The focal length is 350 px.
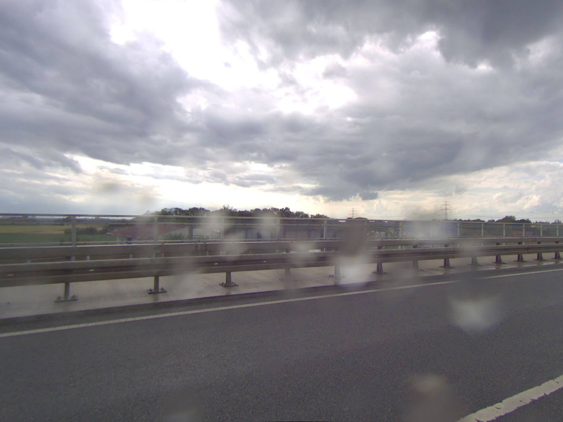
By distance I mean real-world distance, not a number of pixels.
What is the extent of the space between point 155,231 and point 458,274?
7.96 metres

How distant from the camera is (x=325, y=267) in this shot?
28.8 feet

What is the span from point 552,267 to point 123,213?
40.6 ft

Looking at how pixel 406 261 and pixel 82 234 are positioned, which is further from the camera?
pixel 406 261

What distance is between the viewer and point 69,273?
548 centimetres

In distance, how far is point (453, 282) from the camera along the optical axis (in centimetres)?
757

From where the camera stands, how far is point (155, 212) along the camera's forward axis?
369 inches

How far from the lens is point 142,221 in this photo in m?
9.27

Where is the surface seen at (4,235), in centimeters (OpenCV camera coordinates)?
(-606, 52, 800)

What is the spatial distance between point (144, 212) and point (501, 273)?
31.0ft

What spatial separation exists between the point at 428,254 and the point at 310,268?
129 inches

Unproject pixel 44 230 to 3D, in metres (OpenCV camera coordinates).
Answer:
(-5.47, 0.44, 8.38)

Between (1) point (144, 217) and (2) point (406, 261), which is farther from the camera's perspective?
(2) point (406, 261)

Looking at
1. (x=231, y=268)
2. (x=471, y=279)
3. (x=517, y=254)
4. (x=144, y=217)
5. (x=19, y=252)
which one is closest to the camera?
(x=19, y=252)

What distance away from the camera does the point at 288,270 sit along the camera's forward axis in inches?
324

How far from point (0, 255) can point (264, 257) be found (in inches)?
163

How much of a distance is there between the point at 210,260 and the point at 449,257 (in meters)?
8.48

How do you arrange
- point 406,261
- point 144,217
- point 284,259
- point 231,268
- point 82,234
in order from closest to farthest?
point 231,268
point 284,259
point 82,234
point 144,217
point 406,261

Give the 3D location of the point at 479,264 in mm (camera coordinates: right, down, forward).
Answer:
(5791, 1503, 9783)

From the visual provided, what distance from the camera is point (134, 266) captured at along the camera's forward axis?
19.5ft

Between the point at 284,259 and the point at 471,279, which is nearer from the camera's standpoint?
the point at 284,259

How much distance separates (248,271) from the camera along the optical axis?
8183 millimetres

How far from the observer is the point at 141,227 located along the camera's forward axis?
9242 mm
